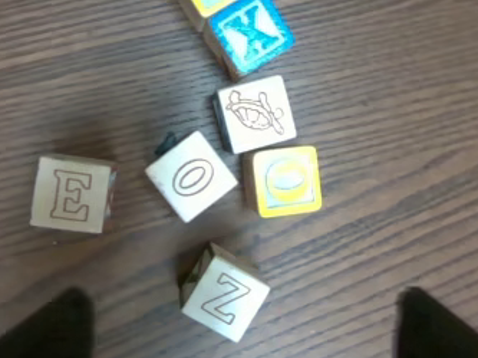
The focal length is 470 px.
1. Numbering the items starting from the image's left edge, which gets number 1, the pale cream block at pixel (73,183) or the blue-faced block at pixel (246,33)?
the pale cream block
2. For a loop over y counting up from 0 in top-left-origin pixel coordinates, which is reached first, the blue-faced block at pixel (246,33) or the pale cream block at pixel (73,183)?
the blue-faced block
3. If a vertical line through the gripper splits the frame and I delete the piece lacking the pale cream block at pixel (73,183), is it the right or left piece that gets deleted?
right
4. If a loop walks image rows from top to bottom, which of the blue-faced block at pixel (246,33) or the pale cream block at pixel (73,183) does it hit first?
the blue-faced block
